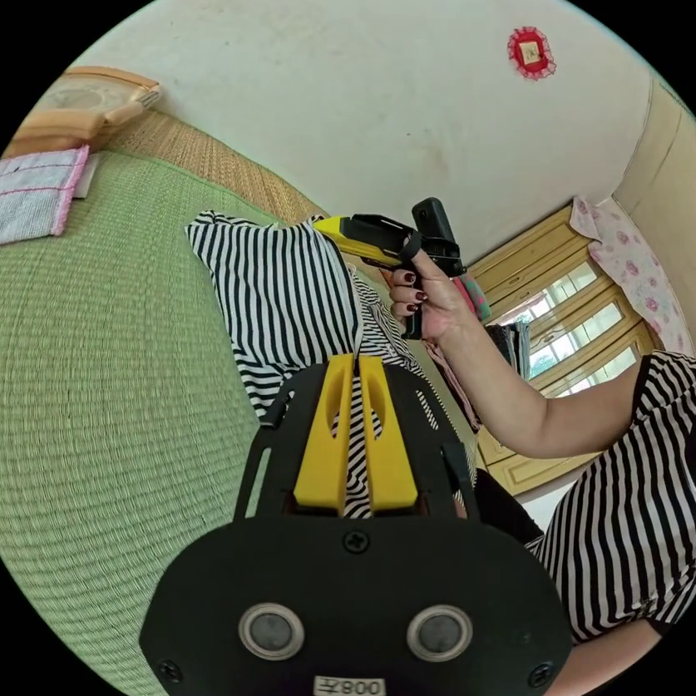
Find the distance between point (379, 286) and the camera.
about 93.4 cm
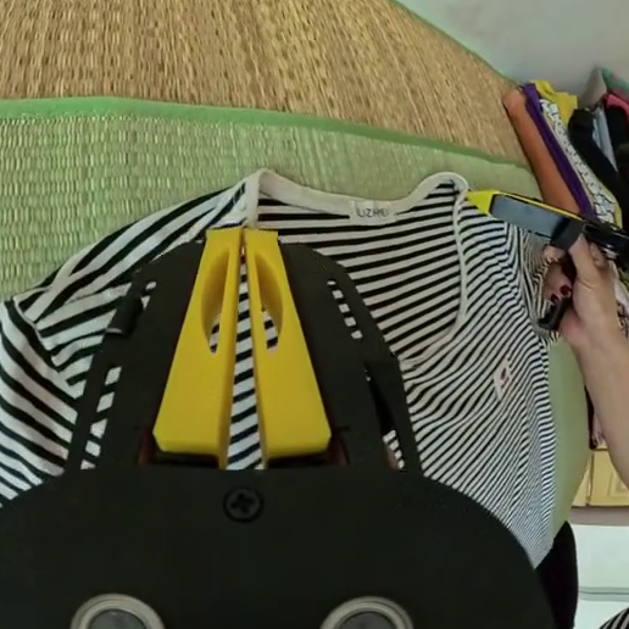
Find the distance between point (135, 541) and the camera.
about 4.5 cm
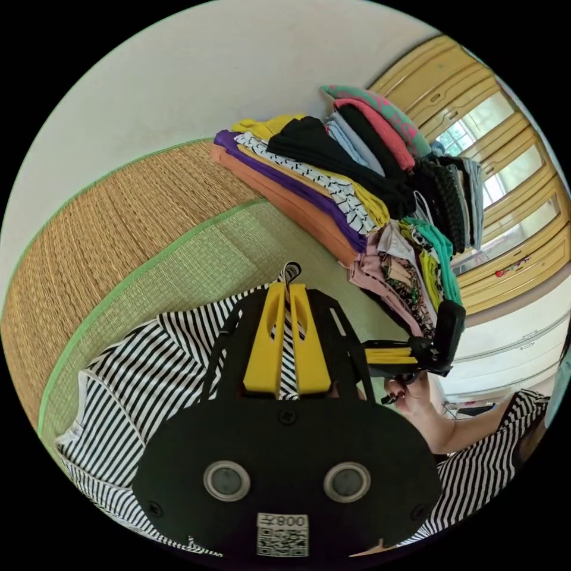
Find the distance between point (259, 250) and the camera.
about 34.0 cm
